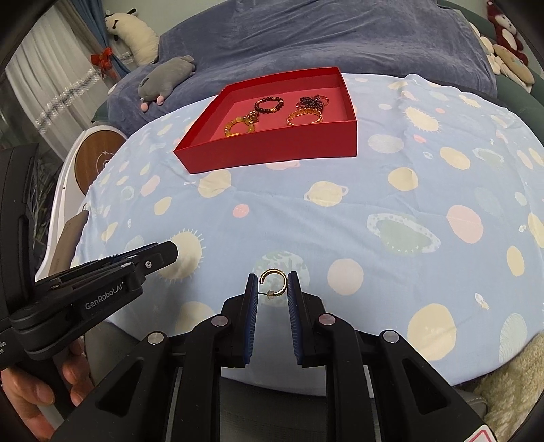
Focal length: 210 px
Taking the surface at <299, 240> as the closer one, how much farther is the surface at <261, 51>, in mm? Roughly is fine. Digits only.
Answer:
718
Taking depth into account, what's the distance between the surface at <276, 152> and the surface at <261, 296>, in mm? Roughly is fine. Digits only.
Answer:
165
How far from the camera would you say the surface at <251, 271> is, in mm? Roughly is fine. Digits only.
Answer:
186
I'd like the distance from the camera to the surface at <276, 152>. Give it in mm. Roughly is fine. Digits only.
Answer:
241
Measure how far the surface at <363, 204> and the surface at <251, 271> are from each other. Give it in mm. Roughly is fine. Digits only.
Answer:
123
